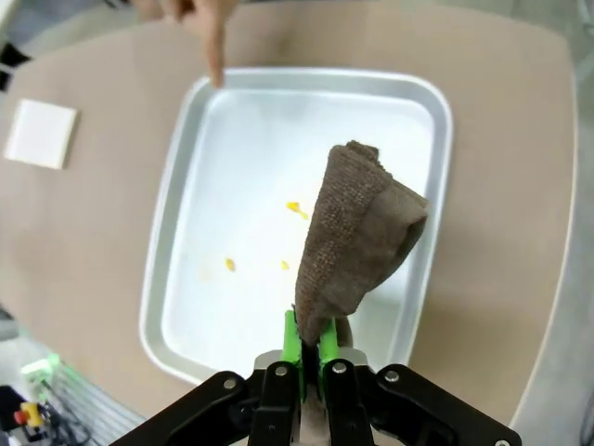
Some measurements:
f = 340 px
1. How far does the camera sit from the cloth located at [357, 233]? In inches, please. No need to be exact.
About 4 inches
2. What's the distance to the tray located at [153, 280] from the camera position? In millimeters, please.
About 371 millimeters
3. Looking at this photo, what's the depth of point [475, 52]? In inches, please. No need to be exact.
About 12 inches
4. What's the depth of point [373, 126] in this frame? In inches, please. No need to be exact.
About 13 inches
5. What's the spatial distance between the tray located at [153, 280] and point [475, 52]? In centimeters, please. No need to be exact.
About 45 centimeters
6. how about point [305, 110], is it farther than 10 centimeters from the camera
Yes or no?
Yes
